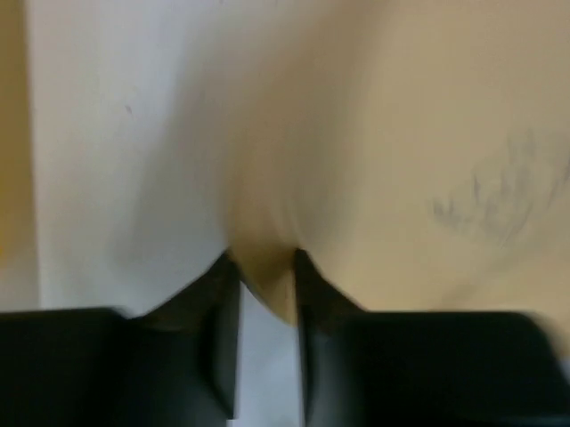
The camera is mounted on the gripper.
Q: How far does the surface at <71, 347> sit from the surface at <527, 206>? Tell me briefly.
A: 16.5 centimeters or so.
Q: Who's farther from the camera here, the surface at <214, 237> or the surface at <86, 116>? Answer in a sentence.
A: The surface at <214, 237> lies farther out.
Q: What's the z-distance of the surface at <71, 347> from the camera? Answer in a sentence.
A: I'd estimate 3.3 centimeters.
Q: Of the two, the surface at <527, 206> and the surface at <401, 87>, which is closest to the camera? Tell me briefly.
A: The surface at <401, 87>, I think.
